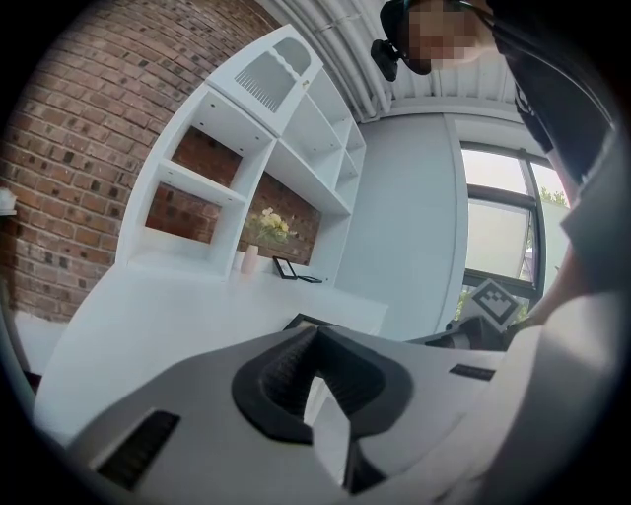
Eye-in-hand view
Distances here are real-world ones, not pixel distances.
(1) Checking: how far is the spot at pixel [443, 234] from the spot at pixel [387, 129]? Tell me briefly.
Solution: Looks like 51.1 in.
(2) What is the depth value of the spot at pixel [302, 250]? Tell me briefly.
Solution: Around 43.7 in.
(3) Find the distance between the spot at pixel [299, 230] and the camera. Tell me briefly.
Solution: Maybe 41.3 in.
(4) Guess how far the spot at pixel [443, 234] is from the lens. Tell me briefly.
Solution: Approximately 34.7 in.
(5) Of the two, the spot at pixel [419, 247] and the spot at pixel [387, 129], which is closest to the camera? Tell me briefly.
Solution: Pretty sure it's the spot at pixel [419, 247].
